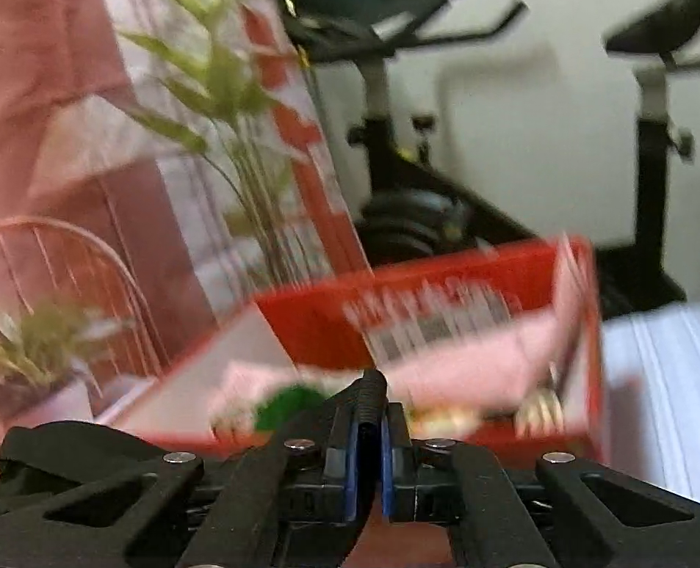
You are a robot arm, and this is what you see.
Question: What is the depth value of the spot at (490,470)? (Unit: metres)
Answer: I'd estimate 0.08 metres.

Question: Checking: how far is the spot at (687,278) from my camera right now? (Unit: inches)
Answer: Estimated at 43 inches.

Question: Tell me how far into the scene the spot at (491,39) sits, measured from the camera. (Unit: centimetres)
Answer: 111 centimetres or so.

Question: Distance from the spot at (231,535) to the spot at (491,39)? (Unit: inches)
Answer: Around 49 inches.

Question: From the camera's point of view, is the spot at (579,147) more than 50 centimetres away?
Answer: yes

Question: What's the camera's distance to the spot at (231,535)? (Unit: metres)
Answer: It's roughly 0.06 metres from the lens.

